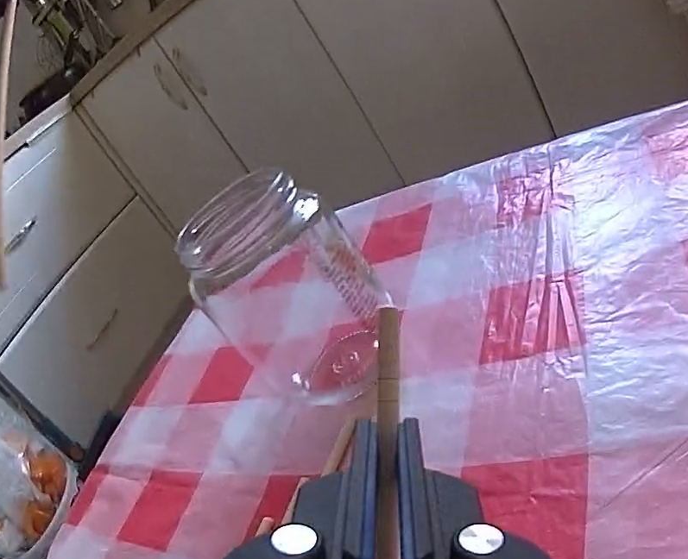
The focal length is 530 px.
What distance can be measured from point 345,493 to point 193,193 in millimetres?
1444

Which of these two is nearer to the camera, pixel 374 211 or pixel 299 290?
pixel 299 290

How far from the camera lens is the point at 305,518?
0.087m

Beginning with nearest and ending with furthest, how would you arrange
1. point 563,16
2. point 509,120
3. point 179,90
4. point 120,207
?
point 563,16 → point 509,120 → point 179,90 → point 120,207

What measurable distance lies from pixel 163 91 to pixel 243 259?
1175 mm

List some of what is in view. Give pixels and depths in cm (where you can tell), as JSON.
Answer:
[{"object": "jar", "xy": [280, 281], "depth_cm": 25.5}, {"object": "chopstick", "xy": [384, 384]}]

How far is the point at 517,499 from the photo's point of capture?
18.3cm

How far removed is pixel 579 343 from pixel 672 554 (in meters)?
0.111

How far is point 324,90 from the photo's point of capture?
111.9 cm

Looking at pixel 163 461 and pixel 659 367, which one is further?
pixel 163 461

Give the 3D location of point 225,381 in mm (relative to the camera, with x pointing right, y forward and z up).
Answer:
(-84, 366, -71)

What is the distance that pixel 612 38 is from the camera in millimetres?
818

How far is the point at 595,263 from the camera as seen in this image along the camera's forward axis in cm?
25.6

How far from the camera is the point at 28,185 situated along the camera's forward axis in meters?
1.189

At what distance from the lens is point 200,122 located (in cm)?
127.1

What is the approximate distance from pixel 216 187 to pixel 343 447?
4.087 ft

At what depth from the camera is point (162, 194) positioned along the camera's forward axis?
1484mm

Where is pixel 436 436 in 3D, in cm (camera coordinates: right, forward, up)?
(4.1, 23.2, -7.1)
